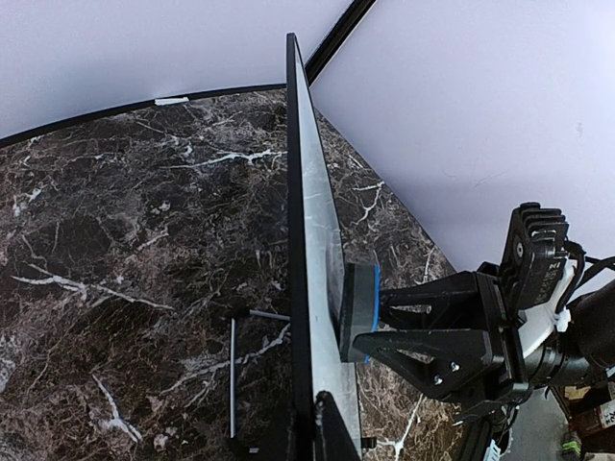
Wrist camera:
Input: Say how much deeper the surface at x=139, y=61 sits than the surface at x=416, y=377. Measure in centimeters.
Output: Approximately 19.8 centimetres
Input: How far away from the viewer does the surface at x=181, y=362 sit, in centimeters?
Output: Approximately 28.5 centimetres
Input: I want to know how far the surface at x=279, y=425 is from the camera. Measure in centimeters.
Output: Approximately 7.2 centimetres
Input: Relative to the camera, is the surface at x=194, y=324 farther off than the surface at x=342, y=357? Return a boolean.
Output: True
Input: distance the surface at x=139, y=61 and the surface at x=400, y=126
Measure in centimeters.
Output: Approximately 54.1 centimetres
Input: At what distance from the camera does the surface at x=400, y=126 appear, in centimeters?
Output: Approximately 68.7 centimetres
Input: Find the distance between the surface at x=342, y=357 and the surface at x=181, y=362. Measure in centimeters.
Output: Approximately 17.7 centimetres
